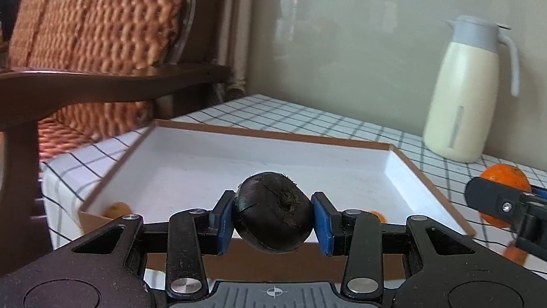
**Which vertical rule-of-thirds line is the cream thermos jug nearer to: right or left?**
Right.

**Tap the dark wrinkled round fruit located at (271, 210) on its left side, camera view. Does the dark wrinkled round fruit located at (271, 210) end up closer or farther, relative to the cream thermos jug?**
Closer.

**If a sonar at the camera pinged, whose echo would come back first, the cream thermos jug or the dark wrinkled round fruit located at (271, 210)?**
The dark wrinkled round fruit.

**Suppose a radar at the camera lens pinged once. Would the echo off the cream thermos jug arrive before the echo off the dark wrinkled round fruit located at (271, 210)?**
No.

**If the gripper ignored the item closer to the image's bottom edge, which of the dark wrinkled round fruit located at (271, 210) or the cream thermos jug would it pick?**
The cream thermos jug.

**Would the centre of the photo get closer to the shallow white-lined brown cardboard box located at (179, 167) if the shallow white-lined brown cardboard box located at (179, 167) were nudged slightly rightward?**
Yes.

